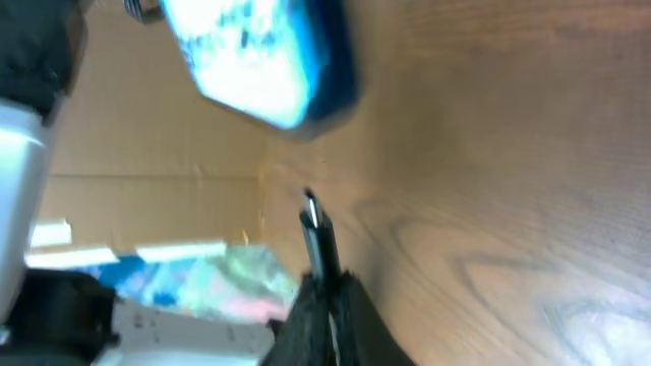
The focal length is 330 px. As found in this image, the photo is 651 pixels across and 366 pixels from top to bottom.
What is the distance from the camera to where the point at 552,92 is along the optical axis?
0.264 m

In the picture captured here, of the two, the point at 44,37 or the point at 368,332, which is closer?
the point at 368,332

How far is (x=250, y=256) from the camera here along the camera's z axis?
101.2 centimetres

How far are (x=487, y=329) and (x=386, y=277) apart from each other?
0.161 meters

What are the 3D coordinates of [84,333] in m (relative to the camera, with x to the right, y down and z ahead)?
(-0.218, 0.140, 0.300)

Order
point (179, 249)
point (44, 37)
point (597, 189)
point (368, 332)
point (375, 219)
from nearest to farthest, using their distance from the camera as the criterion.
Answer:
1. point (368, 332)
2. point (44, 37)
3. point (597, 189)
4. point (375, 219)
5. point (179, 249)

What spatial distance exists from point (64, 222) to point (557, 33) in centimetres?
98.0

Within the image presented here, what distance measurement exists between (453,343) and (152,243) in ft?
2.585

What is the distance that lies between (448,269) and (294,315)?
33.2 cm

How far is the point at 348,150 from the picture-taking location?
0.551m

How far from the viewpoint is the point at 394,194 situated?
0.445 metres

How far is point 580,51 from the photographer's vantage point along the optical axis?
0.811 feet

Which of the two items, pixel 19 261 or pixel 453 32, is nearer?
pixel 19 261

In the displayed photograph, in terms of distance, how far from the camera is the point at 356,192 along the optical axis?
1.734 feet

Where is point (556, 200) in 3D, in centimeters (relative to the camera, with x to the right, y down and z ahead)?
(18.8, 1.5, 26.2)

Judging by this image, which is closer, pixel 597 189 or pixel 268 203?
pixel 597 189

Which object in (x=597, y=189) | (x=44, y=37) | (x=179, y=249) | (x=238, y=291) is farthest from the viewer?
(x=238, y=291)

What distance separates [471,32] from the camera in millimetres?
333

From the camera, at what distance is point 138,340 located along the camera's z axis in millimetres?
335

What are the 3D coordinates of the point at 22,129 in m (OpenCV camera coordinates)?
(-0.167, -0.029, 0.182)

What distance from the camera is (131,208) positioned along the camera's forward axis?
834 millimetres

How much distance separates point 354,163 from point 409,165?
129mm

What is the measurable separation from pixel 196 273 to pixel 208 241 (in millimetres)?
103
